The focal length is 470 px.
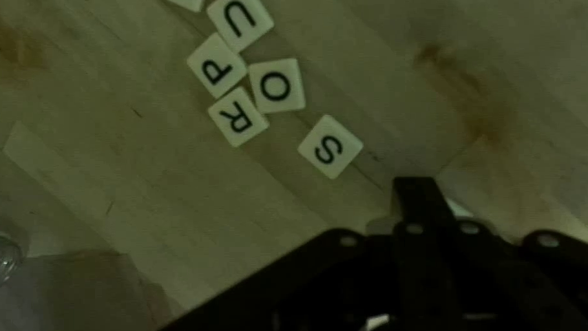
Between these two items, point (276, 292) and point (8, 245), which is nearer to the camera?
point (276, 292)

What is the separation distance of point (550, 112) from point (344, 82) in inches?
2.71

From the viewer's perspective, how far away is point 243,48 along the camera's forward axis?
6.80 inches

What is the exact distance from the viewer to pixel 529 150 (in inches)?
6.08

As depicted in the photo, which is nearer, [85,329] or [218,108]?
[218,108]

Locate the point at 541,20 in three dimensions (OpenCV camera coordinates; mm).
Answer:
(75, -44, 139)

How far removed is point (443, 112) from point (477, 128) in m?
0.012

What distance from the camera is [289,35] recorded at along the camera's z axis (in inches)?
6.61

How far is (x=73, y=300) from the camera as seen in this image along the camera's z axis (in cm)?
26.4

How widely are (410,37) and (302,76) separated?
0.041 m

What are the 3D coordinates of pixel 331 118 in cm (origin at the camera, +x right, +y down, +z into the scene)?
(1.4, -1.7, 17.3)

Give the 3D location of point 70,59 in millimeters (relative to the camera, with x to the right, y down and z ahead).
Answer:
(-93, -45, 205)

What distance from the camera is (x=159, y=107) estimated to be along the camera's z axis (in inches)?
7.85

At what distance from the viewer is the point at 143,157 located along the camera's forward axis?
0.213 metres

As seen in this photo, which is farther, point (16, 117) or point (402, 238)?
point (16, 117)

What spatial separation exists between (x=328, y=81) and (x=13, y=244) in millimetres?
183

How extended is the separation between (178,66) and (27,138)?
9.5cm

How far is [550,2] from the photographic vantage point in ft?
0.447

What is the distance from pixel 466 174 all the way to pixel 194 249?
0.127 m

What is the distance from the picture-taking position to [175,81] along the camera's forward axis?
0.629ft

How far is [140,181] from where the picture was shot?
0.716 feet

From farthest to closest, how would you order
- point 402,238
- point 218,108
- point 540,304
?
point 218,108
point 402,238
point 540,304

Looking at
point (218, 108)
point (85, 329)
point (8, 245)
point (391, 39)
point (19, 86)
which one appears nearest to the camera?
point (391, 39)
